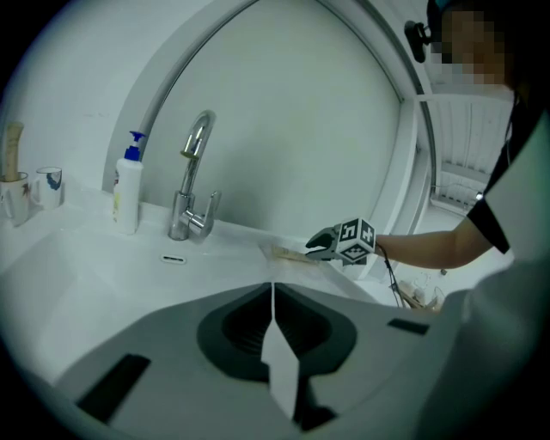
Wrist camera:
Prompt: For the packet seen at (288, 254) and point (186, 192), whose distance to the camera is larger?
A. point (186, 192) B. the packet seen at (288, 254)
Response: B

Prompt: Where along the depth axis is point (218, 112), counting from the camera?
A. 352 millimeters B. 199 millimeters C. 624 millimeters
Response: A

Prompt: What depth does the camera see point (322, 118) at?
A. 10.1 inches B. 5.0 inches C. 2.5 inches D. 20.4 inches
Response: D

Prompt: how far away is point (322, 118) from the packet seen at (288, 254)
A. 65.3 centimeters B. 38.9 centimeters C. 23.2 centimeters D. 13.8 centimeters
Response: A

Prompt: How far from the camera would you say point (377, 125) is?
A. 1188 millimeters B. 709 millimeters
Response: B

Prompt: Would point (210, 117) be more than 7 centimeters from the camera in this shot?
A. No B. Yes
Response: B

